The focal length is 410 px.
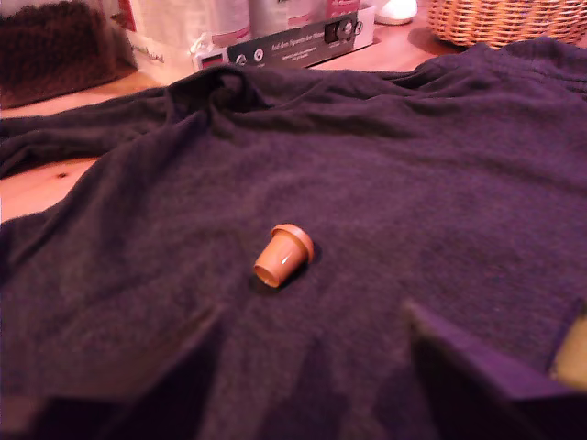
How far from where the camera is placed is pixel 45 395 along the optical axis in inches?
7.66

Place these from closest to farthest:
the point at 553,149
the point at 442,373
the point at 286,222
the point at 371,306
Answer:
the point at 442,373
the point at 371,306
the point at 286,222
the point at 553,149

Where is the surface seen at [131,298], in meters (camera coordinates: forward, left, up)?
(0.238, 0.094, -0.043)

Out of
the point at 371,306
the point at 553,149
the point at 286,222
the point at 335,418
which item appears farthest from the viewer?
the point at 553,149

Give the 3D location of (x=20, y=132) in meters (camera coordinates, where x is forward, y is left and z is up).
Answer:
(0.359, 0.238, 0.079)

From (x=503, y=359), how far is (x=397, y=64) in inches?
20.51

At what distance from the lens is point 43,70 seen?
1.466ft

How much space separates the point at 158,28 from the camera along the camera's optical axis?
1.472 feet

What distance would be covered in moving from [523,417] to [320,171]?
287mm

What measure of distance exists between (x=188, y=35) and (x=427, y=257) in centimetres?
32.7

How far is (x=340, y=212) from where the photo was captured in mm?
302

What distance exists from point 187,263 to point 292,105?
0.701 ft

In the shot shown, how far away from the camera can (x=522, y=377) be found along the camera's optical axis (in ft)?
0.265

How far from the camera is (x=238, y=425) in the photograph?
184 millimetres

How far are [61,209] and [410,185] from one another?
255 mm

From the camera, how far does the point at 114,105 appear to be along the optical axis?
1.332ft

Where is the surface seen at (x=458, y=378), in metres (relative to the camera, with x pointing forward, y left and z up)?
(0.091, -0.036, -0.034)

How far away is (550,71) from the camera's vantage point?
40.6 cm

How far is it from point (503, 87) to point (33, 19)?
478 millimetres

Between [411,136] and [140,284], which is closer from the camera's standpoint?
[140,284]

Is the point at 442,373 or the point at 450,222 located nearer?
the point at 442,373

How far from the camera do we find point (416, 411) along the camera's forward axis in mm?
189

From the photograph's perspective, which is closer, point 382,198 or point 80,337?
point 80,337
